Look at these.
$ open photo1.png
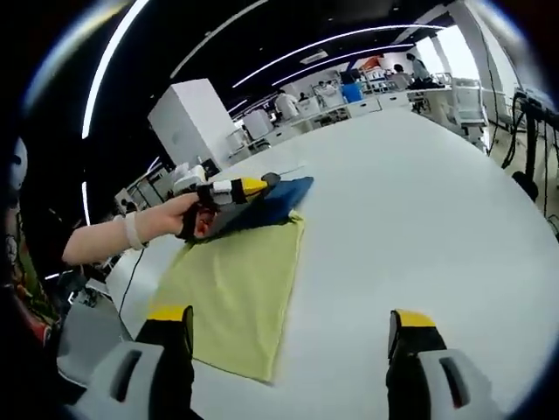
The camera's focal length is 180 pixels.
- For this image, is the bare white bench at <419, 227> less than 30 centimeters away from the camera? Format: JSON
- {"estimate": true}
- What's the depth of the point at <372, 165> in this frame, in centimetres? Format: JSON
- {"estimate_cm": 33.5}
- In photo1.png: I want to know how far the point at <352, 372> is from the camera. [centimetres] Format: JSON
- {"estimate_cm": 9.9}
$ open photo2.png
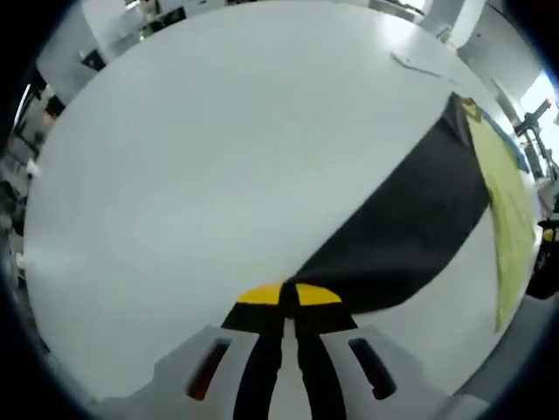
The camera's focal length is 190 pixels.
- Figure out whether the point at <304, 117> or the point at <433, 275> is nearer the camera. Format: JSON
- {"estimate": "point at <433, 275>"}
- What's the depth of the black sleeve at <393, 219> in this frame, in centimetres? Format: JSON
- {"estimate_cm": 13.3}
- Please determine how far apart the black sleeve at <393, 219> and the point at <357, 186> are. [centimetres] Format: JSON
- {"estimate_cm": 4.1}
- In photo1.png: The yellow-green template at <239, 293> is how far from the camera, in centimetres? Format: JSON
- {"estimate_cm": 22.3}
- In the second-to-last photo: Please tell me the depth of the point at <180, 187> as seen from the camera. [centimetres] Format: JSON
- {"estimate_cm": 30.3}
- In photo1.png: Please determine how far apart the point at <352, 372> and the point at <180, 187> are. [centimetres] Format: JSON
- {"estimate_cm": 37.2}
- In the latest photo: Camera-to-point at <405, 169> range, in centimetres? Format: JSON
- {"estimate_cm": 15.0}
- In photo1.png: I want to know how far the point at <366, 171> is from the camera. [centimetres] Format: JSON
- {"estimate_cm": 32.4}
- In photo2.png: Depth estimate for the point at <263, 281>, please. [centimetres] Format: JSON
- {"estimate_cm": 12.9}
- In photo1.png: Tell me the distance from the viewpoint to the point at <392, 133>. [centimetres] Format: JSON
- {"estimate_cm": 43.6}
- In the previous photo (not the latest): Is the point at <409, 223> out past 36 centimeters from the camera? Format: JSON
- {"estimate": false}
